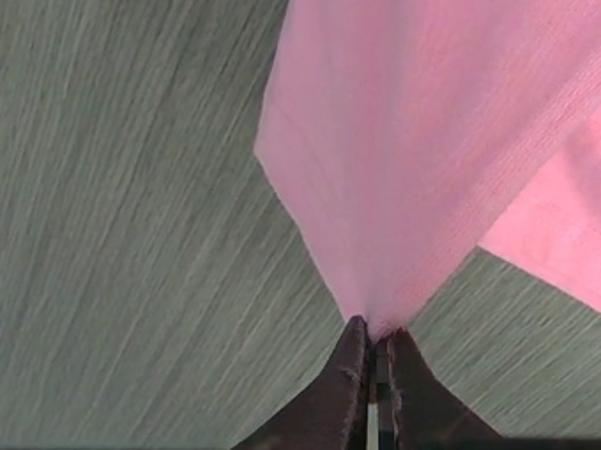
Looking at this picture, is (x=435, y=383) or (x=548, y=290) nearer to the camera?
(x=435, y=383)

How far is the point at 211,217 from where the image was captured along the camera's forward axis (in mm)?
286

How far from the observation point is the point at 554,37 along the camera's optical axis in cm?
16.7

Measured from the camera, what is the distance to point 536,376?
0.879ft

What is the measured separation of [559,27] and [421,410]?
116 millimetres

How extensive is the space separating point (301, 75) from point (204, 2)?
4.5 cm

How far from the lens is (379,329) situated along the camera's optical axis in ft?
0.443

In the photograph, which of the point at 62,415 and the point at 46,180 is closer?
the point at 46,180

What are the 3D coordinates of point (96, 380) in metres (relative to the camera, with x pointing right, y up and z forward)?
(-0.103, -0.080, 0.368)

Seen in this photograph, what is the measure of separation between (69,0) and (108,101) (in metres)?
0.037

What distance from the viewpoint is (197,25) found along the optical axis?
245 millimetres

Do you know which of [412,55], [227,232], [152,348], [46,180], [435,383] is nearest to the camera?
[435,383]

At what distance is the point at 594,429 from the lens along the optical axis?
27.1 cm

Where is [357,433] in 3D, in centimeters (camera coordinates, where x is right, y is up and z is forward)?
(0.7, -2.6, 8.5)

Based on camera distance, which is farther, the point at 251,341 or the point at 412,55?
the point at 251,341

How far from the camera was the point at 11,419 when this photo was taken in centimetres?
41.4

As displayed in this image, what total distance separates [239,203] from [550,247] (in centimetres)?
12.0

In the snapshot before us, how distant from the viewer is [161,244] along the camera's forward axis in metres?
0.303

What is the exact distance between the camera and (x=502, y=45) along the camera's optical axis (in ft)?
0.565

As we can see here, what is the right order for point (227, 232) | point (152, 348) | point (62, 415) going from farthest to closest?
1. point (62, 415)
2. point (152, 348)
3. point (227, 232)

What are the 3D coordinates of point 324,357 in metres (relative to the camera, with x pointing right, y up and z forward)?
(0.011, -0.058, 0.303)

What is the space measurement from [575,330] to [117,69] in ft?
0.644

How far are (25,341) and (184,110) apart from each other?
0.578 feet
